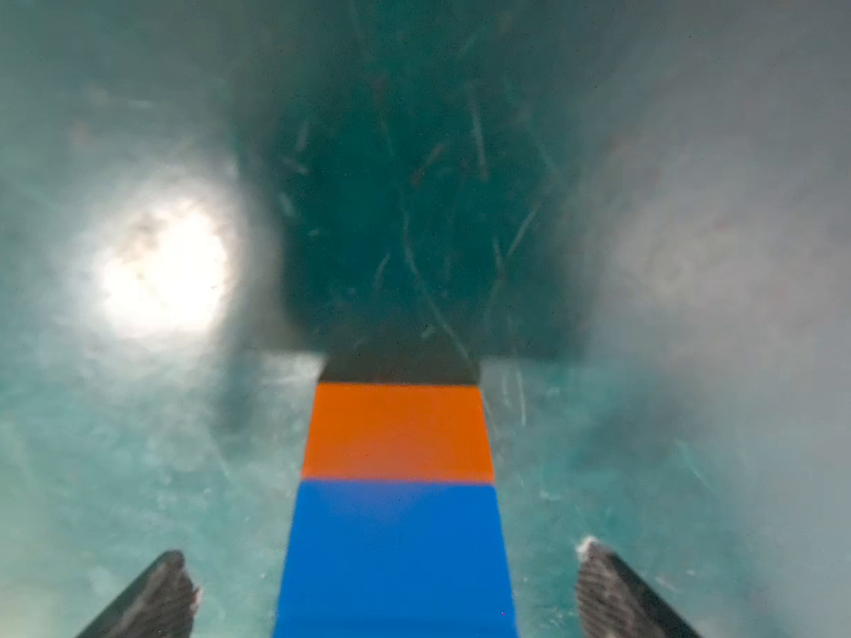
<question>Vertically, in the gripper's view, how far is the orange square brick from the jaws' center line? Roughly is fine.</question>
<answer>Up by 0.04 meters</answer>
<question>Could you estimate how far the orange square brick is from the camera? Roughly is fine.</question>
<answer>0.08 meters</answer>
